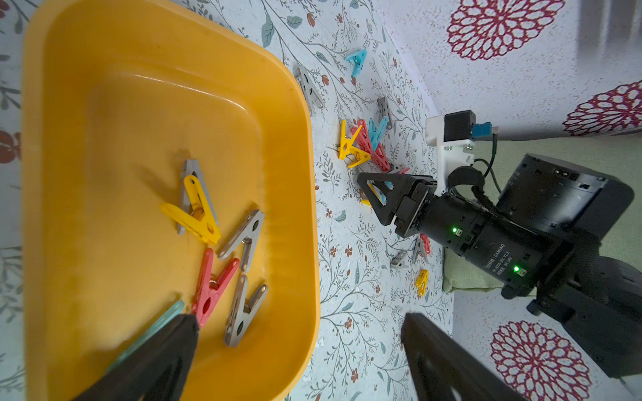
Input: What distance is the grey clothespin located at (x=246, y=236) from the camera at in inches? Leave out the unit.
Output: 8.1
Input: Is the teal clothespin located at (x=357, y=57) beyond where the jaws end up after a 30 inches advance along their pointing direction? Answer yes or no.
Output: no
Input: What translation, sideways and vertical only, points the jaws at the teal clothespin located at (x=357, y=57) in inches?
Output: right: 3.5; up: 4.6
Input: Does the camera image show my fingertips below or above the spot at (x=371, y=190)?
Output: below
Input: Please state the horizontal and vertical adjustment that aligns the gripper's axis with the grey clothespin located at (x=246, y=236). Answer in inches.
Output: left: 2.1; down: 1.3
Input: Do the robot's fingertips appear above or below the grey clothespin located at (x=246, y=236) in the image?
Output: below
